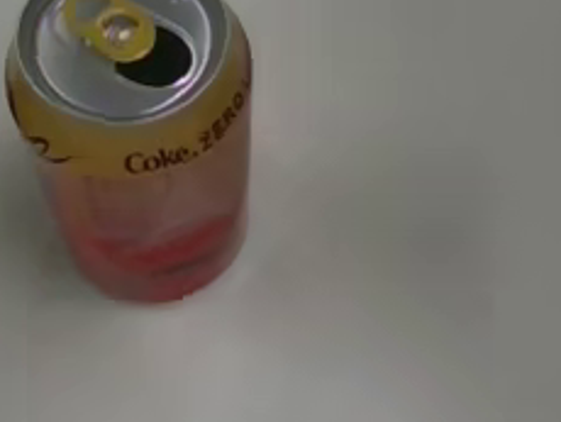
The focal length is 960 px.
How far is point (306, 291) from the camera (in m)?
0.341
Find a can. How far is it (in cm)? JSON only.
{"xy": [132, 157], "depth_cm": 24.1}
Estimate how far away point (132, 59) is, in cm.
24.3
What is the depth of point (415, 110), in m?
0.379
